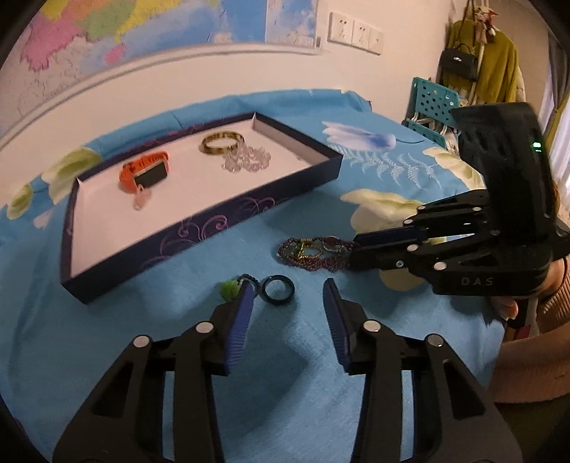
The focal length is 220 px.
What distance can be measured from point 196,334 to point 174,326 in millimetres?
69

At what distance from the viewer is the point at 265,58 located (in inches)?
13.24

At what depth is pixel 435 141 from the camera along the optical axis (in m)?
0.74

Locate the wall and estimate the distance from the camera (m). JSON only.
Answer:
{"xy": [221, 71], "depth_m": 0.307}

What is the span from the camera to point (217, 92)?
0.33 m

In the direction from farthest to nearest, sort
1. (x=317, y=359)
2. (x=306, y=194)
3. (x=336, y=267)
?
(x=306, y=194)
(x=336, y=267)
(x=317, y=359)

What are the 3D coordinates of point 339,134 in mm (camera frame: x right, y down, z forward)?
(90, -164, 346)

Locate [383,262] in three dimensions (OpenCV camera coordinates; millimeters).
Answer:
(67, 23, 140)

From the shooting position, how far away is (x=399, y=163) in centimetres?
30.0

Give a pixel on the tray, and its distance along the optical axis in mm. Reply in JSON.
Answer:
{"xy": [200, 228], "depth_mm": 159}

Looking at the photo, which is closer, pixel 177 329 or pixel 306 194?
pixel 177 329

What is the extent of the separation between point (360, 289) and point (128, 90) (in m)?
0.41

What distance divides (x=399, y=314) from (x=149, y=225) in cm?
22.3

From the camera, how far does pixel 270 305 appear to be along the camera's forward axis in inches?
5.50

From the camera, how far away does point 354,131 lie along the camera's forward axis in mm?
366

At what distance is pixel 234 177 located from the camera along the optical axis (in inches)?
9.18

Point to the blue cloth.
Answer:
(106,320)

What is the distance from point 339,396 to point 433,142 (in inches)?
20.66

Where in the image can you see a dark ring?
(279,289)

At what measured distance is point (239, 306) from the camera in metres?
0.09
